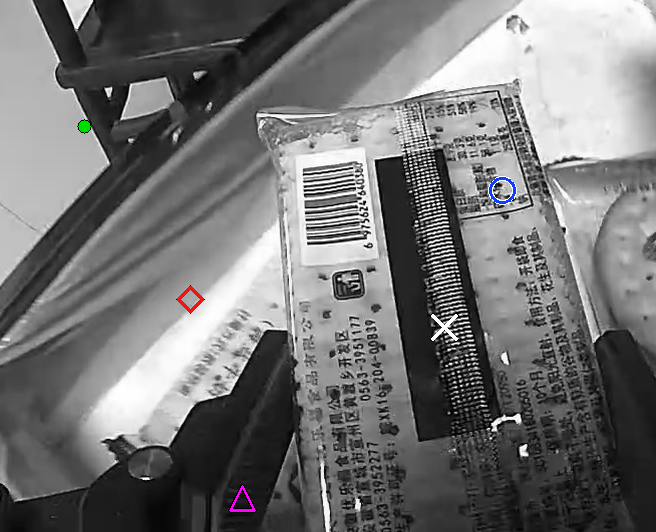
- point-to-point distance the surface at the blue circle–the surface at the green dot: 58.5 inches.
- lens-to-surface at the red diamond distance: 6.6 inches.
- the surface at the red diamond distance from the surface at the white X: 3.2 inches.
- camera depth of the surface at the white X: 4.5 inches.
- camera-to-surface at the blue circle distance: 4.9 inches.
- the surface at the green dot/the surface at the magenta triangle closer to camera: The surface at the magenta triangle.
